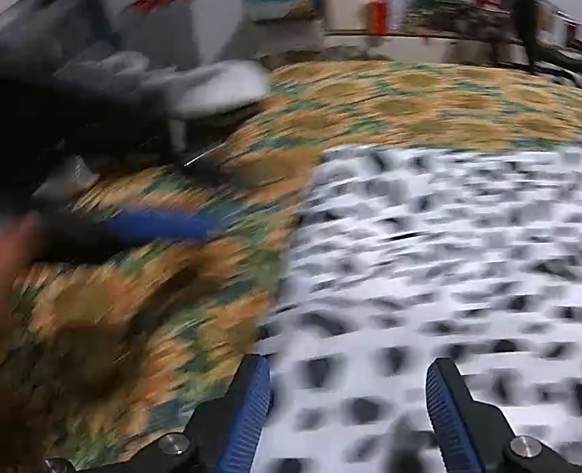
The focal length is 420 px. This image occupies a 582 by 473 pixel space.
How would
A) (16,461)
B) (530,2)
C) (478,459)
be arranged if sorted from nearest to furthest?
(478,459)
(16,461)
(530,2)

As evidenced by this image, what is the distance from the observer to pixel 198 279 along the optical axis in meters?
0.26

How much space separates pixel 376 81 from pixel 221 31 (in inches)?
89.04

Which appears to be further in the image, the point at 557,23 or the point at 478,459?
the point at 557,23

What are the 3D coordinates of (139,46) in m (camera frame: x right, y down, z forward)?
(-1.036, -1.259, 2.466)

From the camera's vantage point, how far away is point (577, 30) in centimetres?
202.4

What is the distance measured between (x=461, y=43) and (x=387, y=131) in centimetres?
194.6

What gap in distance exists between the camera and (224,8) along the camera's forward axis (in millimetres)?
2293

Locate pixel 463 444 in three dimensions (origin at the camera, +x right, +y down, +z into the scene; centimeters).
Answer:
(3.7, 4.6, 7.8)

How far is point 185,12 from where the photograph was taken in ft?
7.62

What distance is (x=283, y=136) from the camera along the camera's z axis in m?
0.38

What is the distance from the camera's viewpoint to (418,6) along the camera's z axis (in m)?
1.99

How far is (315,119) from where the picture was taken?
405 millimetres

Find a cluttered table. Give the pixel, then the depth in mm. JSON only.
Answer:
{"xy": [474, 16], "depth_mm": 1653}

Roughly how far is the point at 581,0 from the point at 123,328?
298.9 cm

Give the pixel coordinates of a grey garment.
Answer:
(216, 83)

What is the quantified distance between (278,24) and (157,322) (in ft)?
6.92

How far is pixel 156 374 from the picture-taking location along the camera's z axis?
208 millimetres

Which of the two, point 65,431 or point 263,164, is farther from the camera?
point 263,164
